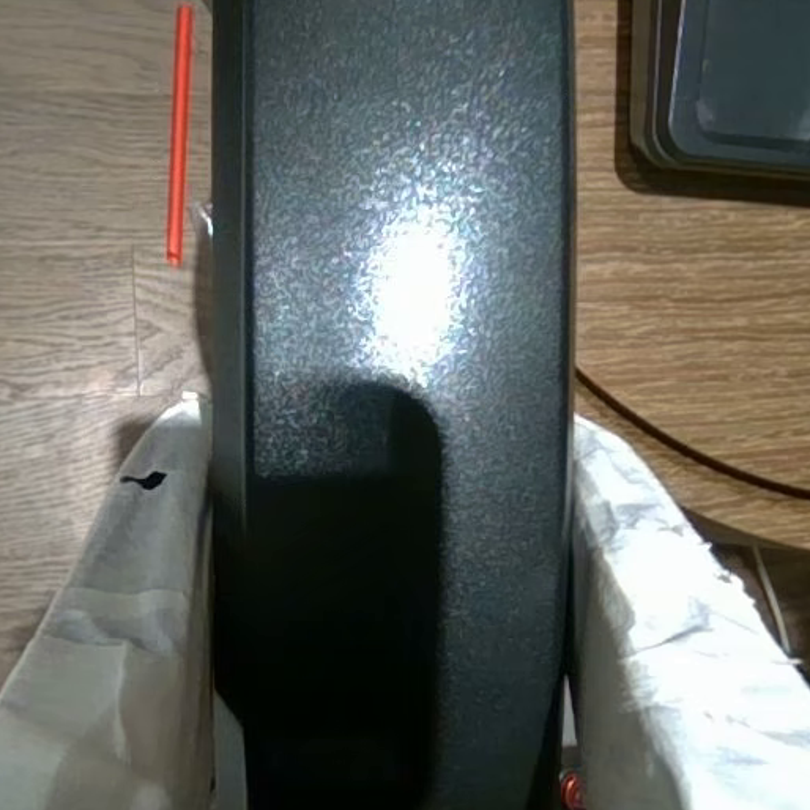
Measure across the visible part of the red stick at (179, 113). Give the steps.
Real span ≈ 24.0 cm
Opposite edges: (173, 265), (184, 5)
Apparent span = √((184 − 173)² + (265 − 5)²) = 260 px
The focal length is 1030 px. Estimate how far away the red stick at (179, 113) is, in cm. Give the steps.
Depth = focal length × real span ÷ apparent span = 1030 × 24.0 ÷ 260 = 95.1 cm
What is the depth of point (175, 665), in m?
0.094
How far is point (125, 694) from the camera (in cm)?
8.7
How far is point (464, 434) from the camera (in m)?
0.114
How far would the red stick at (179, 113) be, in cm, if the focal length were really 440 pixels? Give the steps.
Depth = focal length × real span ÷ apparent span = 440 × 24.0 ÷ 260 = 40.6 cm
